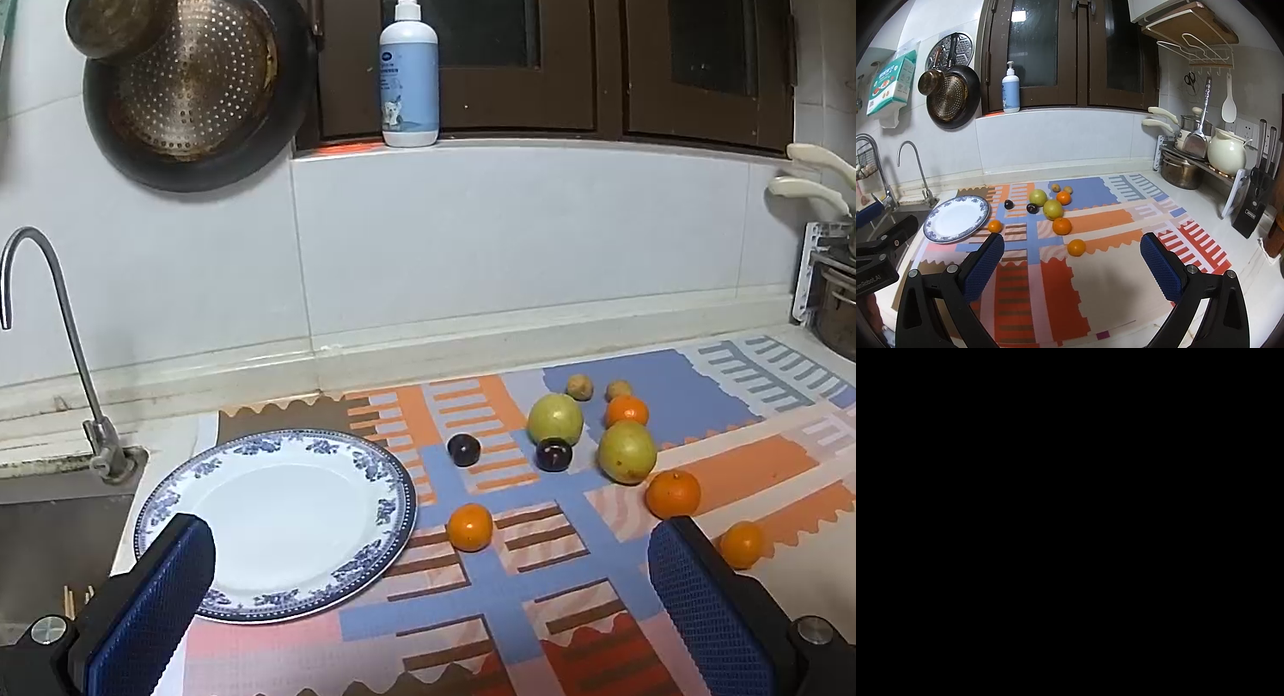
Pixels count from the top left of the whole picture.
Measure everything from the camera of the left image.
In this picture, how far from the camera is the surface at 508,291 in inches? 22.9 inches.
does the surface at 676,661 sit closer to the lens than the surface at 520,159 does Yes.
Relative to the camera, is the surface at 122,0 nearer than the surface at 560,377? Yes.
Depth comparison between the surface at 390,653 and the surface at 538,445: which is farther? The surface at 538,445.
